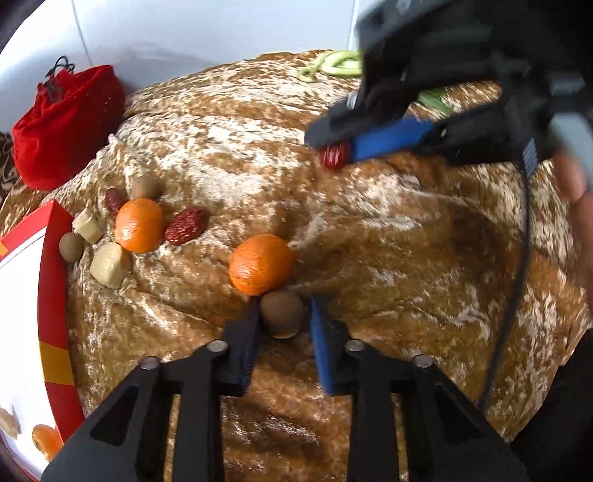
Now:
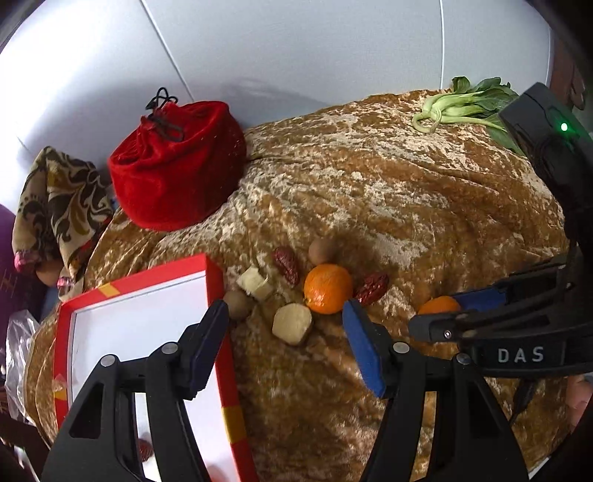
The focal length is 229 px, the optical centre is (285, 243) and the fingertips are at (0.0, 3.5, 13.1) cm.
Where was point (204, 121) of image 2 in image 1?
[83, 82]
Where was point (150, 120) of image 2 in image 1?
[44, 86]
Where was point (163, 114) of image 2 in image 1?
[55, 79]
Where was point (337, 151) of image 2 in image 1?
[193, 97]
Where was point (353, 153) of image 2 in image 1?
[206, 97]
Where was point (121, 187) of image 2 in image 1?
[17, 150]
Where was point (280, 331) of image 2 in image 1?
[94, 270]
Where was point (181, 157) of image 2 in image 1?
[56, 115]
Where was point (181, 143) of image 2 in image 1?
[58, 103]
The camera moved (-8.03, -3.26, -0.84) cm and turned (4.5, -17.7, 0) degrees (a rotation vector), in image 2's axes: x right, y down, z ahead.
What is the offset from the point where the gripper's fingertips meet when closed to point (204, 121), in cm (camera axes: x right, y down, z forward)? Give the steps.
Match in image 1: (83, 82)
Lens distortion: too large to triangulate
Estimated depth ≈ 19.8 cm
Right of the camera ≈ -8.3 cm
Down from the camera ≈ -12.4 cm
Offset = (right, down, depth) - fingertips = (-8.3, -12.4, 19.8) - (0.0, 3.5, 13.1) = (-8.3, -15.9, 6.7) cm
Is that point where the fingertips would close? no
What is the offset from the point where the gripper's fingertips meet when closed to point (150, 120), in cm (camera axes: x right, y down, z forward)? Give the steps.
Match in image 1: (44, 86)
Lens distortion: too large to triangulate
Estimated depth ≈ 18.1 cm
Right of the camera ≈ -14.0 cm
Down from the camera ≈ -12.7 cm
Offset = (right, down, depth) - fingertips = (-14.0, -12.7, 18.1) - (0.0, 3.5, 13.1) = (-14.0, -16.2, 5.0) cm
Is that point where the fingertips would close? no
